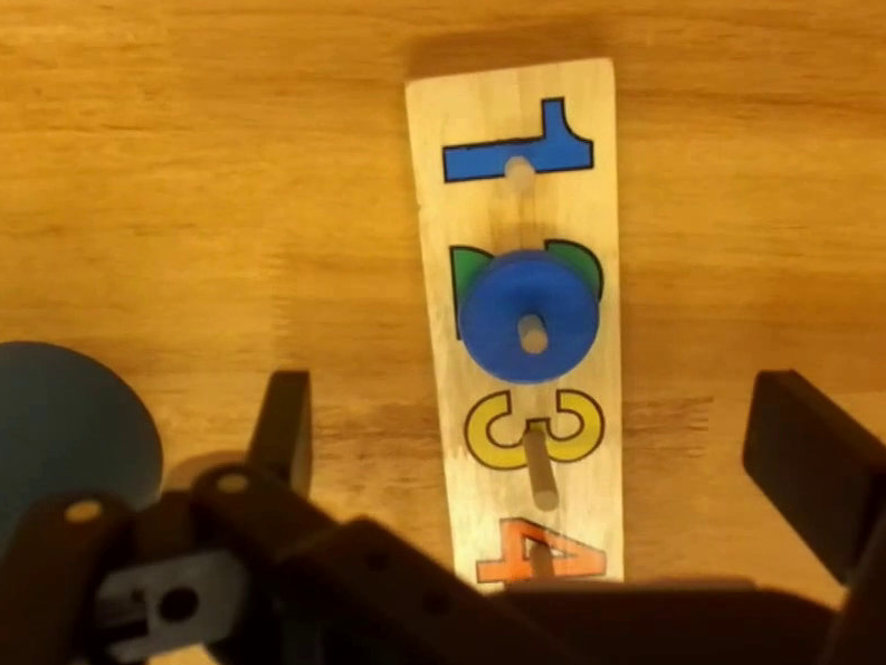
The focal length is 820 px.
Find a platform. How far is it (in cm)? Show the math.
Pixel: (476, 105)
Endpoints: (431, 335), (619, 319)
Apparent size = sqrt((619 - 431)^2 + (335 - 319)^2) = 189 px
Actual size ≈ 5.5 cm
Distance = focal length * actual size / apparent size = 820 * 5.5 / 189 = 23.9 cm
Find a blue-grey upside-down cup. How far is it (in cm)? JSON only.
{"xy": [7, 439], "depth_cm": 21.9}
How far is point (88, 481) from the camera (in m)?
0.229
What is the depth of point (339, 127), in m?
0.226
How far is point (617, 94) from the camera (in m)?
0.220
